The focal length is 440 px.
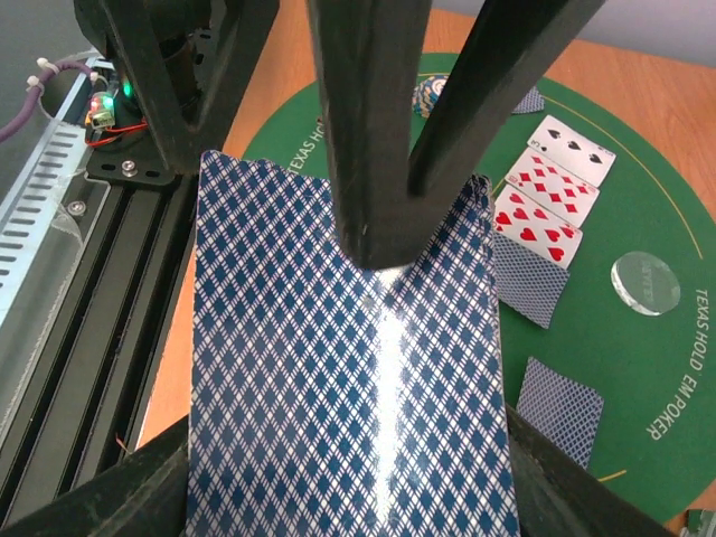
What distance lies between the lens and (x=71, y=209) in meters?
0.338

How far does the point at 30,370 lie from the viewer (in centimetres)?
28.3

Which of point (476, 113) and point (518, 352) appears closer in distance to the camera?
point (476, 113)

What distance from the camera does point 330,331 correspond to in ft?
0.264

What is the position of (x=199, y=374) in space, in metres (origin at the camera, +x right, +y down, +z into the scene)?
(-0.026, 0.018, 0.073)

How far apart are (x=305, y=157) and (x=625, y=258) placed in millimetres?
308

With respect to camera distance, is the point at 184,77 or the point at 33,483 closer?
the point at 33,483

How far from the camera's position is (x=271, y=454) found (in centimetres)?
7.1

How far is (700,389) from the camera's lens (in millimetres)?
356

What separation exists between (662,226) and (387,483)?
1.569ft

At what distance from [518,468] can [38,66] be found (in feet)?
1.667

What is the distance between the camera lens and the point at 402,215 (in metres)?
0.078

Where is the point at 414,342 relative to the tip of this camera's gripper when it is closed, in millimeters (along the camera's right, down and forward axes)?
(9, -19, -15)

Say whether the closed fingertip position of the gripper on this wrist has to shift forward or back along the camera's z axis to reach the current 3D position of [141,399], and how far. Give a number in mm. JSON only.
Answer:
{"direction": "forward", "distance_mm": 200}

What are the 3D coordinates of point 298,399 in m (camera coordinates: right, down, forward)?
(-0.010, 0.023, 0.075)

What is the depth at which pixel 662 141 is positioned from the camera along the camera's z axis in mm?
499

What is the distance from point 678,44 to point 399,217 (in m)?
0.796

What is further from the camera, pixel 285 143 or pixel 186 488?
pixel 285 143

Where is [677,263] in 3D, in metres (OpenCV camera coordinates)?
(0.307, -0.003, 0.415)

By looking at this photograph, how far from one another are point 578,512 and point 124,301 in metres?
0.326

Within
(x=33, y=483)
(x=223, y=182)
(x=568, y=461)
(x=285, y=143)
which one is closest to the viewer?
(x=568, y=461)

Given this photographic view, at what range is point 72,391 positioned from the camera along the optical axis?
283 mm

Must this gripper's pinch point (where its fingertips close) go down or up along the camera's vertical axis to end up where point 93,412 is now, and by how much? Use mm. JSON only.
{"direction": "down", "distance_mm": 62}

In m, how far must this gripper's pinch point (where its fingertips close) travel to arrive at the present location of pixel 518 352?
0.281

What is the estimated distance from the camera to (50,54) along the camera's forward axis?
1.341ft

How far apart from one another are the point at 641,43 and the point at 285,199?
2.532 ft

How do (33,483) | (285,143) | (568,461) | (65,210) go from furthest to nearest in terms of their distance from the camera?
1. (285,143)
2. (65,210)
3. (33,483)
4. (568,461)
